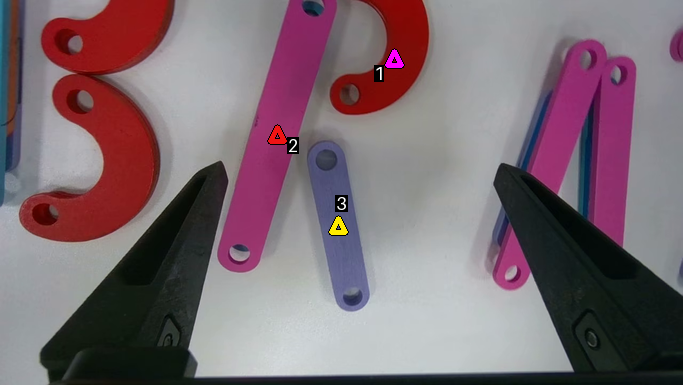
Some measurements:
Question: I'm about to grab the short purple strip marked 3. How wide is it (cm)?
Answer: 1.8 cm.

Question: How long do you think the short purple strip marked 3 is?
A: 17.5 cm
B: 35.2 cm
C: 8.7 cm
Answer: C

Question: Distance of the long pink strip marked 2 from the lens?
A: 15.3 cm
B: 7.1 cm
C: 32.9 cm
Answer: A

